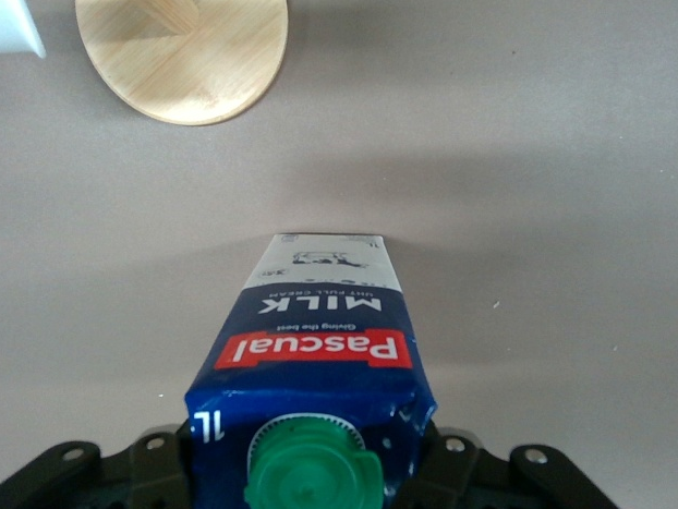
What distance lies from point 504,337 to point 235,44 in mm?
276

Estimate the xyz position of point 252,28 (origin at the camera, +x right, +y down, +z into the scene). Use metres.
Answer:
(-0.053, -0.138, 0.257)

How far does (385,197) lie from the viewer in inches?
11.52

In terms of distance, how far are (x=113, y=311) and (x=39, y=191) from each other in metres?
0.096

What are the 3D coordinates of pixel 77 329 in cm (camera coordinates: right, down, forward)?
(-19.4, 5.6, 31.2)

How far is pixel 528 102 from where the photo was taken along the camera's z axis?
27.9 cm

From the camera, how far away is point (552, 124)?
0.927 ft

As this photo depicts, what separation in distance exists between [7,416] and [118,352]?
10.8 centimetres

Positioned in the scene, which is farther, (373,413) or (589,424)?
(589,424)

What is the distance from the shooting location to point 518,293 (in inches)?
12.25

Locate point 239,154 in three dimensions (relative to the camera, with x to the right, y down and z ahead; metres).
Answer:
(-0.067, -0.067, 0.284)

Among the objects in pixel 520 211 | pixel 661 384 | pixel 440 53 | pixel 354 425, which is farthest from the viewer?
pixel 661 384

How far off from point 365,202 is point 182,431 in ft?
0.667

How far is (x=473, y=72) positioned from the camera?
0.274 metres

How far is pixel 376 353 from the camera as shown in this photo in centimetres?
12.7

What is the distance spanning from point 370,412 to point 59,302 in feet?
0.949

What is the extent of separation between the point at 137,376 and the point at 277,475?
0.260m

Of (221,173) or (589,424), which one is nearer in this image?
(221,173)

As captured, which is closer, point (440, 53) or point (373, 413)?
point (373, 413)

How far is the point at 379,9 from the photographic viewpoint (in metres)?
0.264

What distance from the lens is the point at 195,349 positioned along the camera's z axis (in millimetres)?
317

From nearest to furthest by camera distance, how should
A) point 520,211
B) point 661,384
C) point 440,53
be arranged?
point 440,53, point 520,211, point 661,384

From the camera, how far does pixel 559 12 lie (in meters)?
0.266
